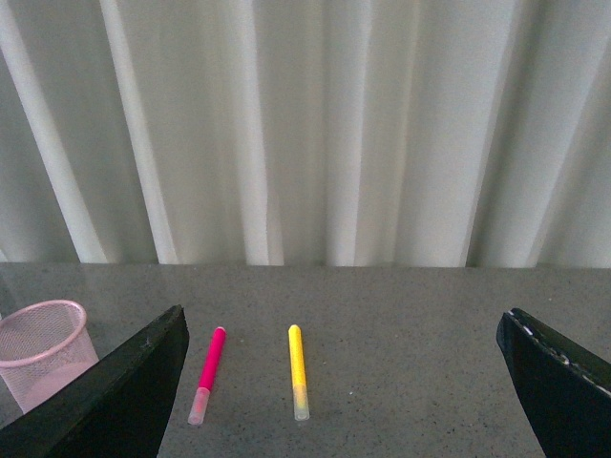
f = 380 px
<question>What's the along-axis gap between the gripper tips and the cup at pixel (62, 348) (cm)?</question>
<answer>~17.4 cm.</answer>
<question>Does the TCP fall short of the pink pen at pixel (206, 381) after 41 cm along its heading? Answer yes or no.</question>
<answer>No.</answer>
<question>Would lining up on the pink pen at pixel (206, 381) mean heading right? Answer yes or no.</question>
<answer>No.</answer>
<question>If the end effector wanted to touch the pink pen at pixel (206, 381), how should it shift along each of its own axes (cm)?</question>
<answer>12.0 cm left, 28.7 cm down, 20.9 cm forward.</answer>
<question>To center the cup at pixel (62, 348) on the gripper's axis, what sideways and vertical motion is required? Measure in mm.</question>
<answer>236 mm left, 199 mm down.</answer>
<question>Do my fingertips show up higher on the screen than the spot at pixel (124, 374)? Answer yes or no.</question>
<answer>Yes.</answer>
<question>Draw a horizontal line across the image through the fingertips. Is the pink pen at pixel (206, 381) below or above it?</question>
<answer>Below.</answer>
